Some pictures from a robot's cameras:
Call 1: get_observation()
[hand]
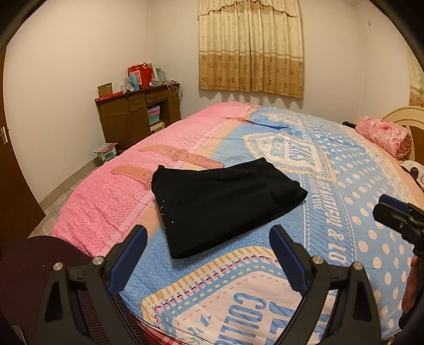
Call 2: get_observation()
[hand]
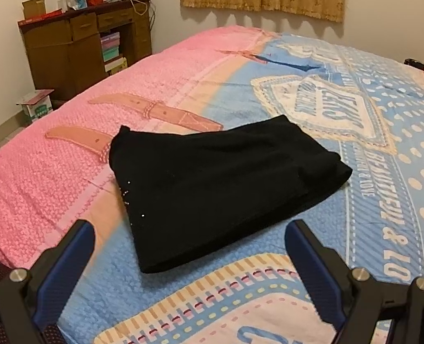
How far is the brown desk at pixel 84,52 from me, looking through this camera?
4.9 feet
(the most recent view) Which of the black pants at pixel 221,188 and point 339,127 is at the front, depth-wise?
The black pants at pixel 221,188
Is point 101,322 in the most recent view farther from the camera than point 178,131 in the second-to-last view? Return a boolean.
False
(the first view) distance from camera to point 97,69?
4.3 feet
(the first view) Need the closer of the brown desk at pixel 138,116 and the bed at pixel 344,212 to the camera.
The bed
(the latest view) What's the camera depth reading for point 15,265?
0.7 feet
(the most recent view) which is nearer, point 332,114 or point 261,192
Point 261,192
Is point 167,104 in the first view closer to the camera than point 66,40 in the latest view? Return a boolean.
False
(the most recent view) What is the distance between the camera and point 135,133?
1.0 feet
